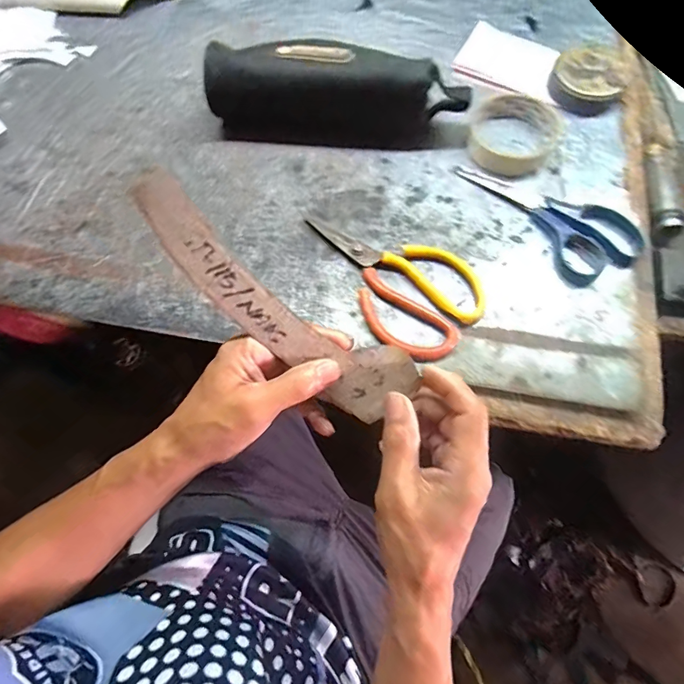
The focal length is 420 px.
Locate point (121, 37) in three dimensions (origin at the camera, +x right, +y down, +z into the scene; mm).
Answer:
(-261, -360, 501)

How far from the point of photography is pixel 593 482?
3.470 ft

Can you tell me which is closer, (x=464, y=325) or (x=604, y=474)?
(x=464, y=325)

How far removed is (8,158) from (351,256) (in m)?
0.386

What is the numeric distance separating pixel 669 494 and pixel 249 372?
1.073 metres

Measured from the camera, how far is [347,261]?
1.290 feet

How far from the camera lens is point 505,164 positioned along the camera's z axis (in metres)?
0.411

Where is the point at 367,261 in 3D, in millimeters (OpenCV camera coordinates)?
(23, -73, 382)

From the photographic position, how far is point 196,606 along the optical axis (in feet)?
1.028

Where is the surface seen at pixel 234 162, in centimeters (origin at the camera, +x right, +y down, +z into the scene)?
(-11.1, -18.7, 44.0)

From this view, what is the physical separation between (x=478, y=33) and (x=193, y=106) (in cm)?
33.1

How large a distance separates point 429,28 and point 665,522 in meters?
1.140

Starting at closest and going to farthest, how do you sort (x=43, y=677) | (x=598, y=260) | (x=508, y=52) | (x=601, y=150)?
(x=43, y=677)
(x=598, y=260)
(x=601, y=150)
(x=508, y=52)

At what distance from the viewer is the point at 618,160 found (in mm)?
414

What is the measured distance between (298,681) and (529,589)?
98.0cm

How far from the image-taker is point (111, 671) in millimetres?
272

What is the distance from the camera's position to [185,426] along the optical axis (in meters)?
0.271

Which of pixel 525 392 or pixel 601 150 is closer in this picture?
pixel 525 392

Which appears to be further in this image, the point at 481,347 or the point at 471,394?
the point at 481,347

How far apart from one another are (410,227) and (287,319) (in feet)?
0.625

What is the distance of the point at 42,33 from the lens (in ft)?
1.653

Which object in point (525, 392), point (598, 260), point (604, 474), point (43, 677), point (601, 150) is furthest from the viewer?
point (604, 474)

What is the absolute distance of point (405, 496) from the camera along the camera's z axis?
252 mm
